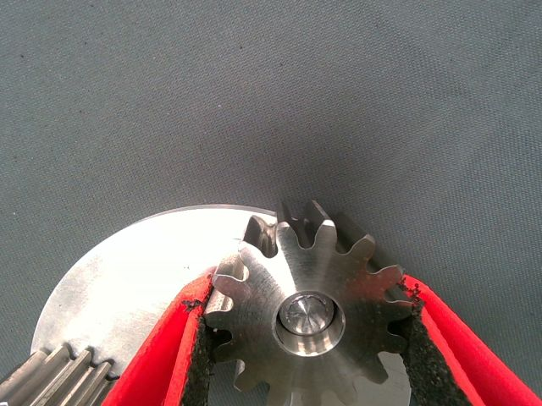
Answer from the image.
depth to the surface at (303, 309) - 7.7 centimeters
the surface at (139, 83) depth value - 10.5 centimeters
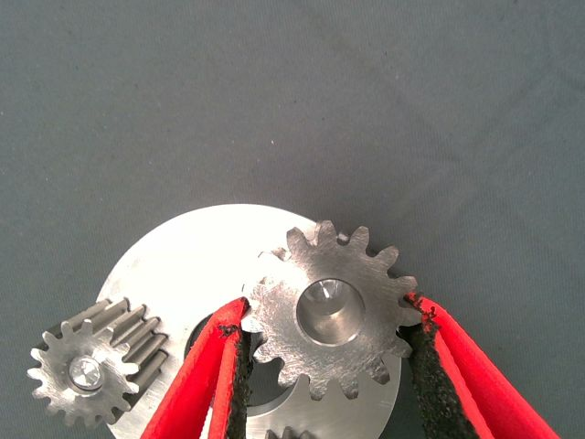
depth to the surface at (269, 268) - 7.8 centimeters
the surface at (112, 287) depth value - 15.0 centimeters
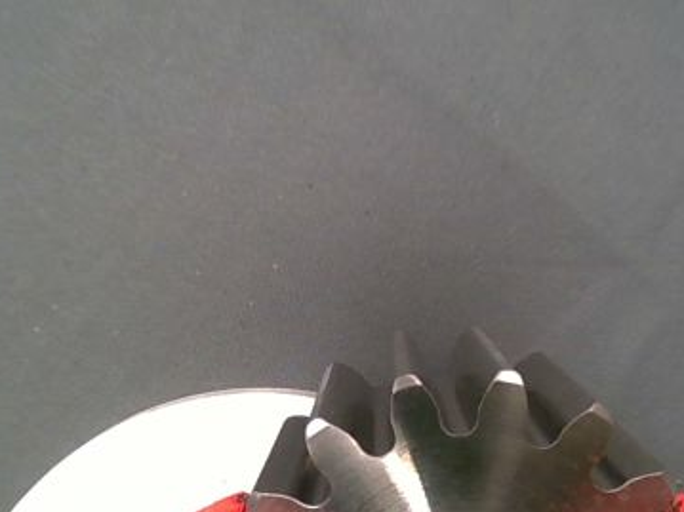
depth to the surface at (138, 324) - 16.8 centimeters
the surface at (166, 286) depth value - 16.8 centimeters
